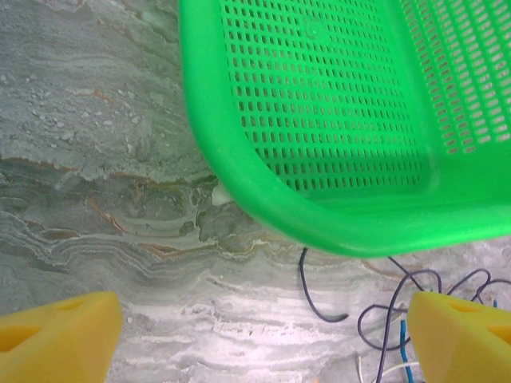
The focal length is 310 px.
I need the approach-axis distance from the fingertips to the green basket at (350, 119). 18.3 cm.
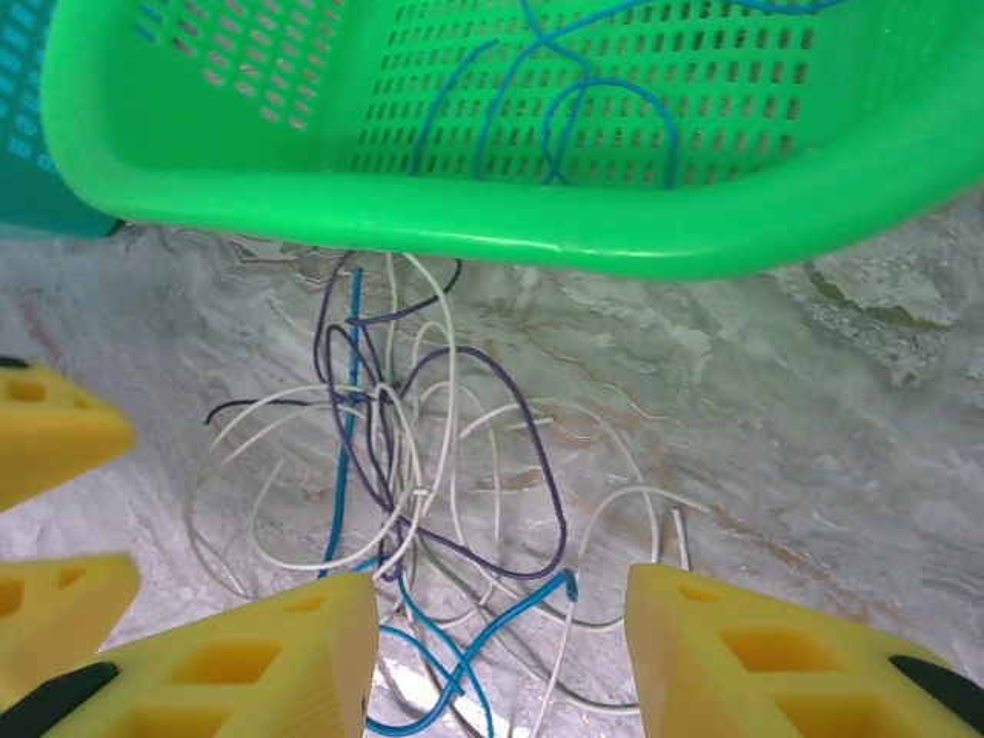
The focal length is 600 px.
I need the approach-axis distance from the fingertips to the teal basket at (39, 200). 21.2 cm.
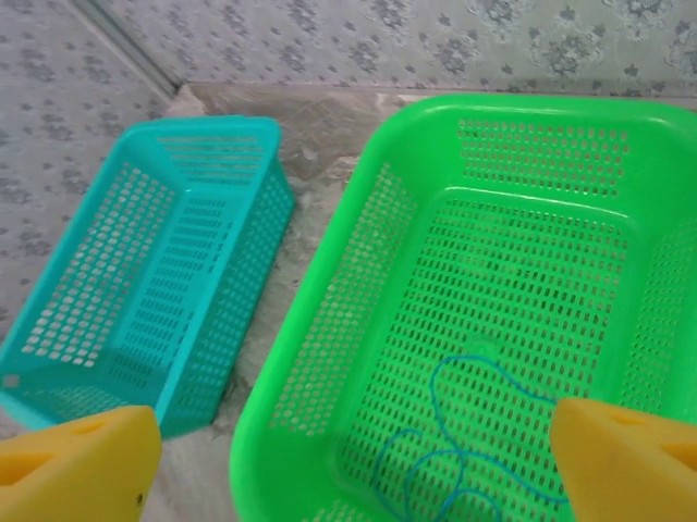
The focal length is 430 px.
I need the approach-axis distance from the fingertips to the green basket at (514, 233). 29.2 cm.
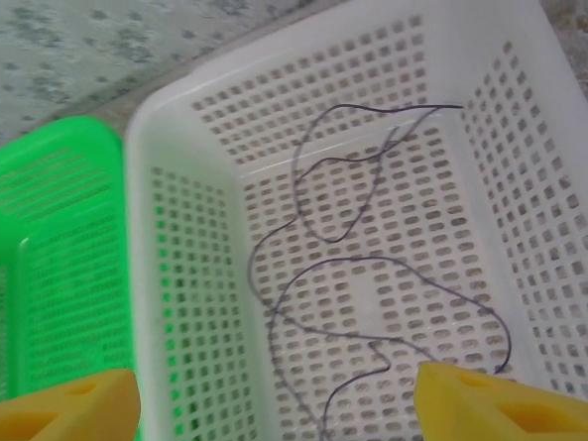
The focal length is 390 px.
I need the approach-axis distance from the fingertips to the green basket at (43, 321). 26.3 cm.
